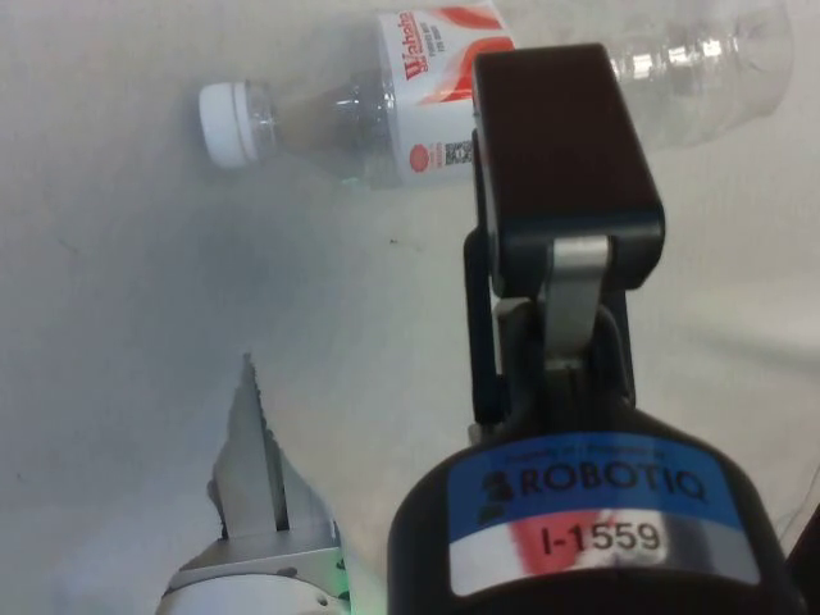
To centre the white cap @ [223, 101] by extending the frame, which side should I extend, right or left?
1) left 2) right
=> 1
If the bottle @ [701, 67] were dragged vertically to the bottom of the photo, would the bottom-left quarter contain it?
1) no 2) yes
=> 1
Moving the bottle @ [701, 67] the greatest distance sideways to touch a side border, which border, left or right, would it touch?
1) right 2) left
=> 2
